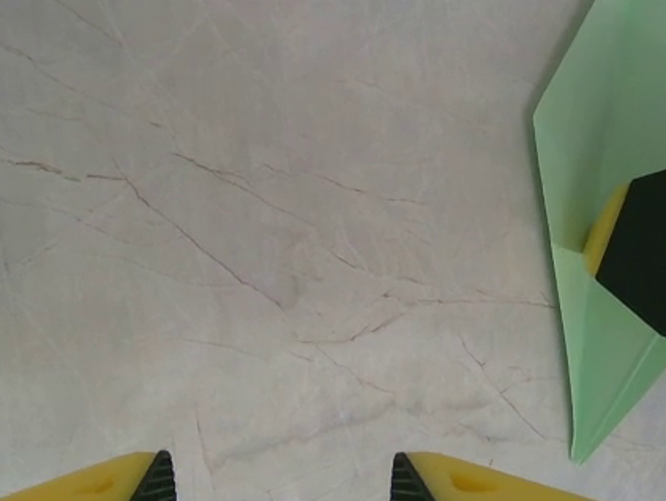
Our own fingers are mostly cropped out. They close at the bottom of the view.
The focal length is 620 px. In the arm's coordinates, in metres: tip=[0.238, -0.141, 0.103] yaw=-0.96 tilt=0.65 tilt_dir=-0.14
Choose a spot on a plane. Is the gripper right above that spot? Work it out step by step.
Plane: pixel (665, 76)
Where the gripper would land: (133, 382)
Gap right in the picture ≈ 0.223 m
Gap up in the picture ≈ 0.109 m
Picture right, in the arm's axes = (cos(yaw), sin(yaw)) = (cos(-0.96), sin(-0.96)) = (0.574, -0.819)
Picture up, in the arm's axes = (-sin(yaw), cos(yaw)) = (0.819, 0.574)
Move = gap right · picture right + gap up · picture up = 0.223 · (0.574, -0.819) + 0.109 · (0.819, 0.574) = (0.217, -0.120) m
New position = tip + move = (0.238, -0.141) + (0.217, -0.120) = (0.455, -0.261) m
Length of the move = √(0.217² + (-0.120)²) = 0.248 m
Lined up (within 0.02 m)? 0.248 ≥ 0.02, so no
